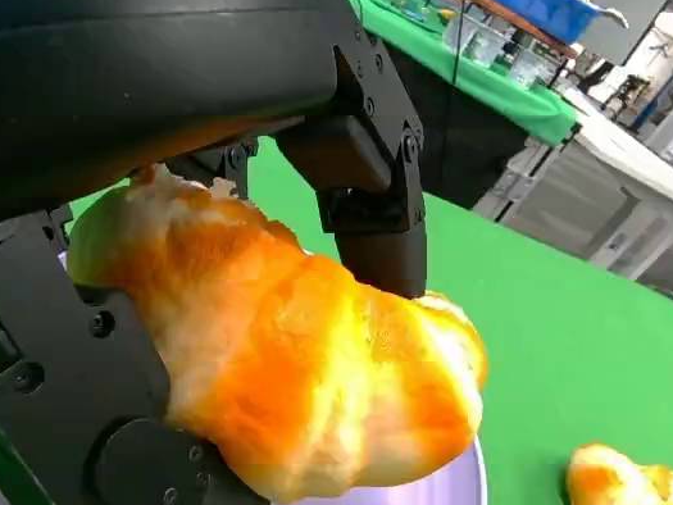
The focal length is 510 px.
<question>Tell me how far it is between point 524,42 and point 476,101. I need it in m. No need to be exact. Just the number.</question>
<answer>0.16</answer>
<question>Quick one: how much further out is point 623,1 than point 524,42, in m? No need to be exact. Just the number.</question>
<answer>0.23</answer>
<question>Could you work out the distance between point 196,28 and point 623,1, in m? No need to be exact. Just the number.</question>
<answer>1.40</answer>
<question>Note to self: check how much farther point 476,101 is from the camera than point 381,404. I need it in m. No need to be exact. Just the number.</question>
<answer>0.78</answer>
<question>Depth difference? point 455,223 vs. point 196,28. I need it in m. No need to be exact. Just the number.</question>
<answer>0.42</answer>
